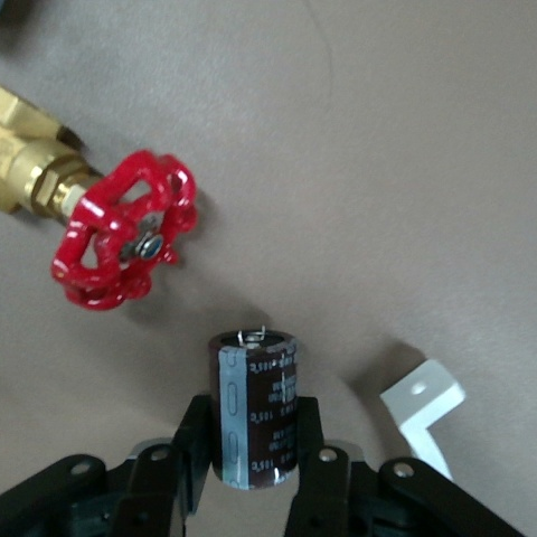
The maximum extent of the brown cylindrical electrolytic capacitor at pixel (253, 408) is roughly 50 mm.
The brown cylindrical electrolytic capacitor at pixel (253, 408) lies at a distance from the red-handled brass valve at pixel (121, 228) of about 67 mm.
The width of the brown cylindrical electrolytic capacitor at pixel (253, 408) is 27 mm.
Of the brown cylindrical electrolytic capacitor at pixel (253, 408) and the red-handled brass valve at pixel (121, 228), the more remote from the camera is the brown cylindrical electrolytic capacitor.
